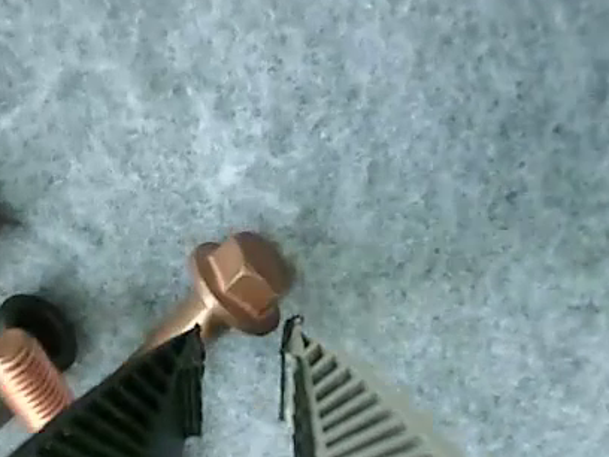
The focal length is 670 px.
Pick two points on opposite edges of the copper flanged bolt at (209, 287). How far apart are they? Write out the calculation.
Actual size ≈ 1.8 cm
Edge pixels: (203, 244), (217, 335)
Apparent size = √((217 − 203)² + (335 − 244)²) = 92 px
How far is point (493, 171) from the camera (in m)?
0.122
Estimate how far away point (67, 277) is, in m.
0.136
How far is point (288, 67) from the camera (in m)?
0.117
